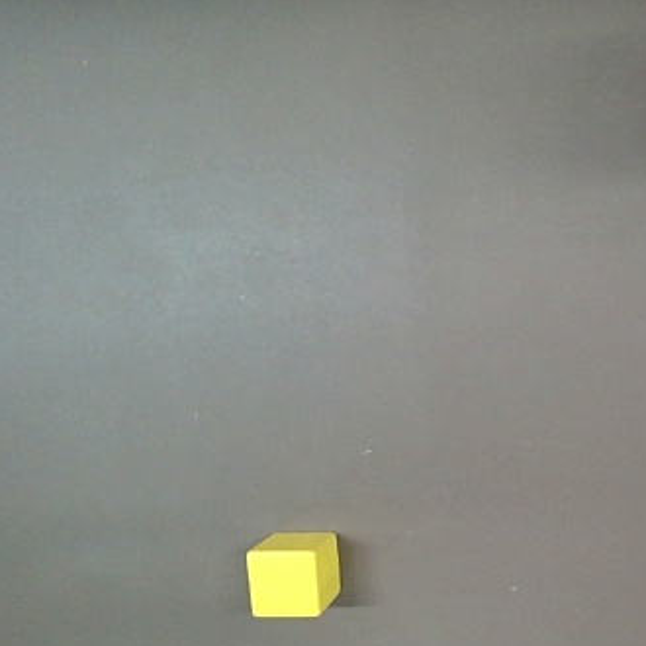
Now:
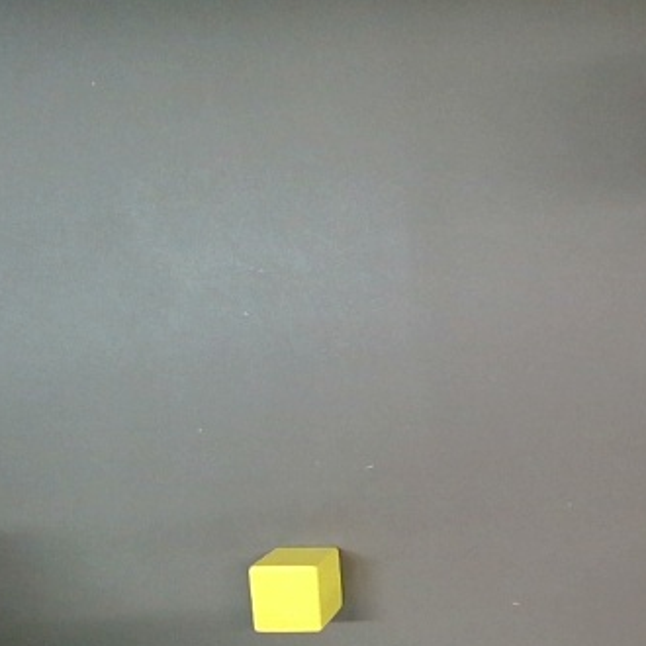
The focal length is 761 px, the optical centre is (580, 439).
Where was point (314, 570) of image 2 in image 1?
[312, 555]
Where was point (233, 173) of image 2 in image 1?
[229, 154]
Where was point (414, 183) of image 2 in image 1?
[410, 164]
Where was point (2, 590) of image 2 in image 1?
[0, 575]
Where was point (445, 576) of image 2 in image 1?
[443, 561]
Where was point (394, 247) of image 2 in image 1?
[391, 230]
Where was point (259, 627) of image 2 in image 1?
[257, 612]
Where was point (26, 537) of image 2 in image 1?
[23, 522]
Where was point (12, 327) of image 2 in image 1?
[7, 311]
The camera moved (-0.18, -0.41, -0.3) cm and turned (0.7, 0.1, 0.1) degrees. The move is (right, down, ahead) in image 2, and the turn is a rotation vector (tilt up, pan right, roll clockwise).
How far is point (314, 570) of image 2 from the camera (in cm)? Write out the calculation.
Same point in image 1: (312, 555)
Lens distortion: small
With the camera's turn undone = (312, 555) rotated by (-0.7, -0.1, -0.1) degrees = (310, 565)
Parallax in y = 565 - 570 = -5 px, too small to triangulate
Estimated depth ≈ 53.0 cm
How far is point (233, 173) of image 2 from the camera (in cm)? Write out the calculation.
Same point in image 1: (229, 154)
Lens distortion: small
With the camera's turn undone = (229, 154) rotated by (-0.7, -0.1, -0.1) degrees = (228, 165)
Parallax in y = 165 - 173 = -8 px, too small to triangulate
Estimated depth ≈ 54.1 cm
